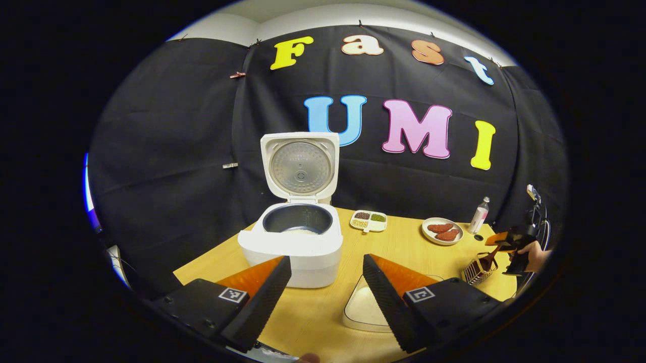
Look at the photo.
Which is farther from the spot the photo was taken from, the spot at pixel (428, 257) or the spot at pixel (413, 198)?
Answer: the spot at pixel (413, 198)
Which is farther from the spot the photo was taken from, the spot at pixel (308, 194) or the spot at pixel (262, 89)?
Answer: the spot at pixel (262, 89)
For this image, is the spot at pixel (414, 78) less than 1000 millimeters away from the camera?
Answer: yep
